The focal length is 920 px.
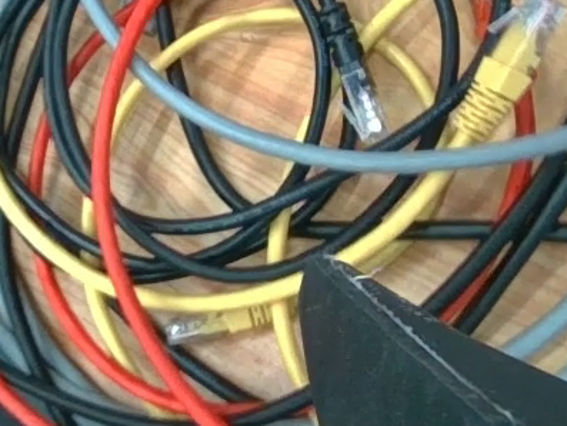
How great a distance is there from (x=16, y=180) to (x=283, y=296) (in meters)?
0.102

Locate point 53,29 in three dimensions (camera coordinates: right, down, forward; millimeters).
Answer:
(-83, -67, 326)

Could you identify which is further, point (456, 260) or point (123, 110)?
point (123, 110)

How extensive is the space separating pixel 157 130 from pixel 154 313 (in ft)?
0.231

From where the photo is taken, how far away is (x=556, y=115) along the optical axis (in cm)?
31.1

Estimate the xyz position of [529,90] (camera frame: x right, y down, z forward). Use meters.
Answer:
(0.073, -0.038, 0.303)

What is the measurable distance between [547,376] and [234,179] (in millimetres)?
237

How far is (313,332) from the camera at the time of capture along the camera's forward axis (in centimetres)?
14.7

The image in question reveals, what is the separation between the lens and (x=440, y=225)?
0.303 m

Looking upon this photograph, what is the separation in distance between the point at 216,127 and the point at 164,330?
7.6cm

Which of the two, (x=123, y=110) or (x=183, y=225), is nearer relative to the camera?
(x=183, y=225)

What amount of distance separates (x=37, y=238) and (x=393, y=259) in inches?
4.59

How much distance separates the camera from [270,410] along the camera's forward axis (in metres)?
0.279

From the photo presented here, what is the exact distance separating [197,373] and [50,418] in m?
0.056

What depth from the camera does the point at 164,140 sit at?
1.130ft

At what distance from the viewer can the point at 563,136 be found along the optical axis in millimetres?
269

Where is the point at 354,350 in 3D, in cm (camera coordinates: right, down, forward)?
(0.9, 1.8, 12.5)

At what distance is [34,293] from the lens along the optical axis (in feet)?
1.097

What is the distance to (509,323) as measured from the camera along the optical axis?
301 mm

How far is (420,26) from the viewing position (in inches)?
12.96
